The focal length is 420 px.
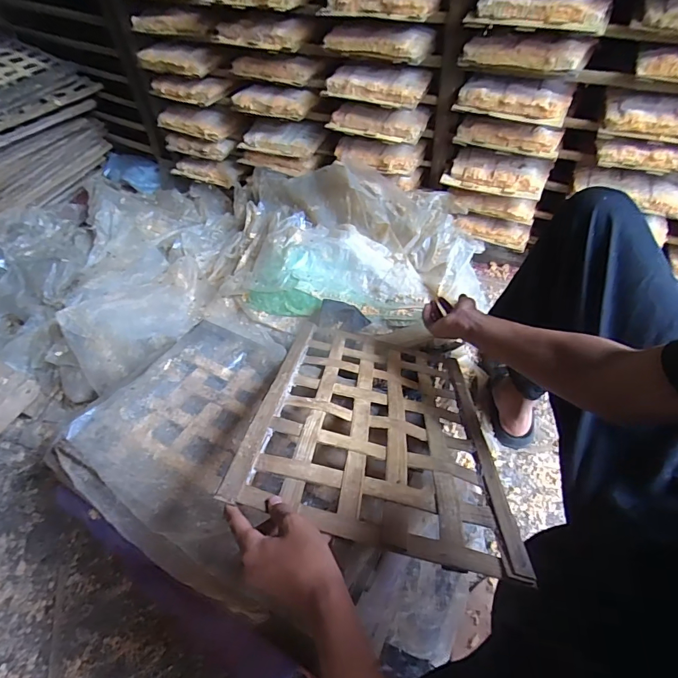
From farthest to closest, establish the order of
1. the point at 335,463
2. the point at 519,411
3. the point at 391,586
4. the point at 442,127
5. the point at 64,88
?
the point at 64,88 > the point at 442,127 > the point at 519,411 > the point at 335,463 > the point at 391,586

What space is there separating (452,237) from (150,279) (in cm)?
78.5

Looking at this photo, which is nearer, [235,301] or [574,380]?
[574,380]

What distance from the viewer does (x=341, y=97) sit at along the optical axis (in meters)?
0.961

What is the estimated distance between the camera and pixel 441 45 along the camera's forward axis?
0.882m

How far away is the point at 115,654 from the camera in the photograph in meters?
0.698

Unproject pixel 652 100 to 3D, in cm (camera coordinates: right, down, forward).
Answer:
(59.5, -45.4, 80.0)

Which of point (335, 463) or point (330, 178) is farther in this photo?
point (330, 178)

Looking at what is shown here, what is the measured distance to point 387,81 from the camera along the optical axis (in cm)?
91.6

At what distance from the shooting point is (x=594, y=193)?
1.785ft

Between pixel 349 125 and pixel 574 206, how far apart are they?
1.991 ft

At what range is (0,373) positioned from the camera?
86.4 cm

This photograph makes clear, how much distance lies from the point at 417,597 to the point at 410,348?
467 millimetres

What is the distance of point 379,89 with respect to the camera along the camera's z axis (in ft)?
3.031

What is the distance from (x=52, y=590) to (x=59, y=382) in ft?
1.538

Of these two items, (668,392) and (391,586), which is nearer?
(668,392)

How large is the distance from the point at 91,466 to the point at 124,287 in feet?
1.884

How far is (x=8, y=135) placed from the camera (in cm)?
118.4

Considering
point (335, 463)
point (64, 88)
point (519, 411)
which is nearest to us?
point (335, 463)

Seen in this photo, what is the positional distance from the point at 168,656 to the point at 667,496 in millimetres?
758

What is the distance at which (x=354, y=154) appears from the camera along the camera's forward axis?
3.488ft

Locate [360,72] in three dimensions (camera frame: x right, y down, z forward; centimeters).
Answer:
(4.7, -57.8, 91.3)

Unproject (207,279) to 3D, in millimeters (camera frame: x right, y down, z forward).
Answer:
(-348, -157, 1110)
